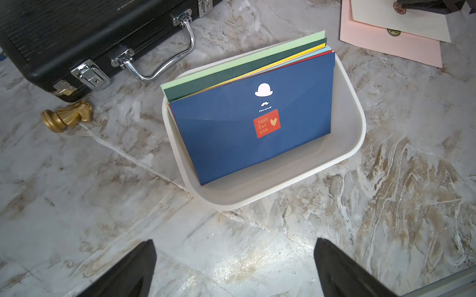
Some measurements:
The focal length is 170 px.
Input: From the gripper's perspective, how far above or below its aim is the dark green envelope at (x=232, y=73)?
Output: Moving 7.9 centimetres up aligns it.
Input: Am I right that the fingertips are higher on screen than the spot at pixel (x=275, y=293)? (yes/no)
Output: Yes.
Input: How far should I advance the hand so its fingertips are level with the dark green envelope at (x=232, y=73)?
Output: Estimated 16.0 centimetres.
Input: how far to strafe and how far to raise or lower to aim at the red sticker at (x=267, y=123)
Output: 4.3 centimetres right and 2.1 centimetres up should do it.
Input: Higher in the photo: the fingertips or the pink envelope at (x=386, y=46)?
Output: The pink envelope at (x=386, y=46) is higher in the photo.
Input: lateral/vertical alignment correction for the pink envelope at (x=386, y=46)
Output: I'd say 29.6 centimetres right and 11.7 centimetres up.
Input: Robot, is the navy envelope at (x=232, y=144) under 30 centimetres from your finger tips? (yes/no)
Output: yes
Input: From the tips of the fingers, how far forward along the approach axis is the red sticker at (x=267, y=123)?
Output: 15.6 centimetres more.
